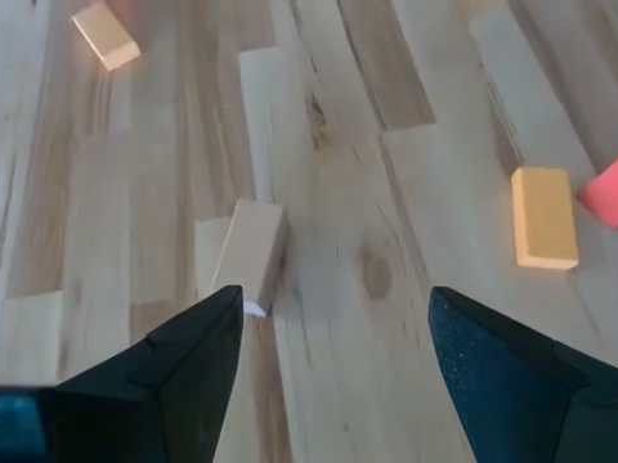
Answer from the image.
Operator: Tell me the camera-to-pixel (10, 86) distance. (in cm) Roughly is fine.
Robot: Its depth is about 34 centimetres.
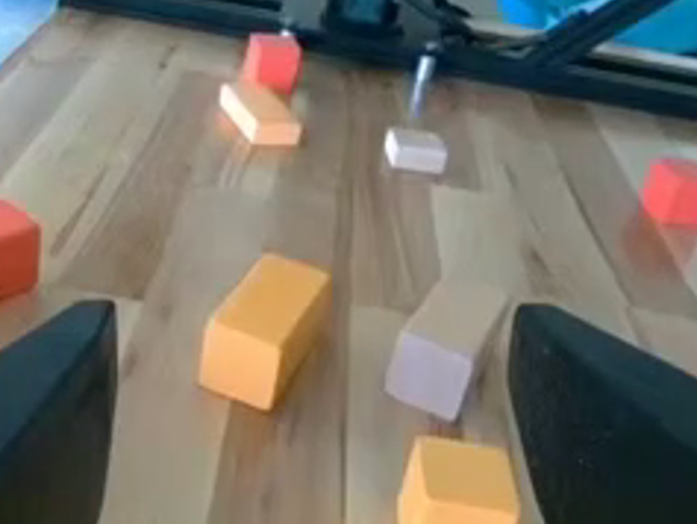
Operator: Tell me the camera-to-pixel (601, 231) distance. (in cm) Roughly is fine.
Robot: Its depth is about 55 centimetres.
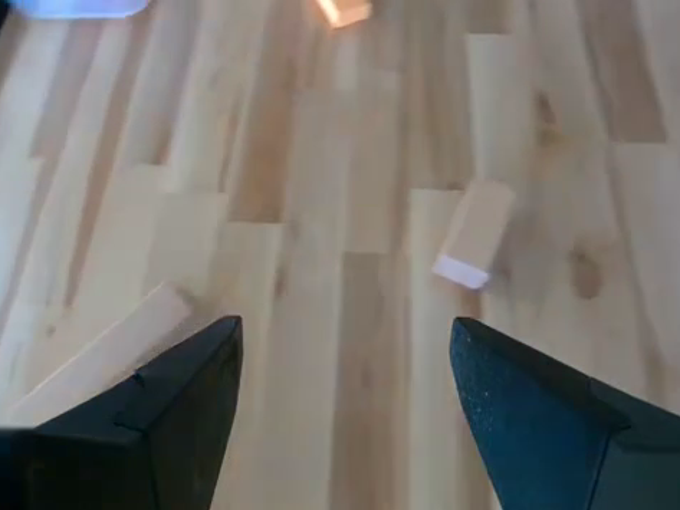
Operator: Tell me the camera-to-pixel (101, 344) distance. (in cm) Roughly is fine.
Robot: Its depth is about 29 centimetres.
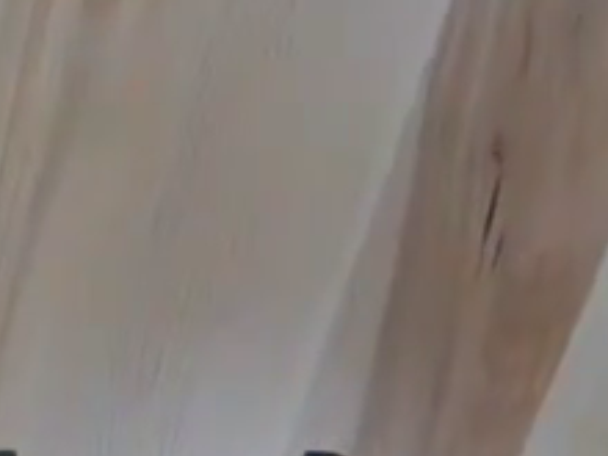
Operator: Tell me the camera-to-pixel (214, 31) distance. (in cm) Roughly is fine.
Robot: Its depth is about 19 centimetres.
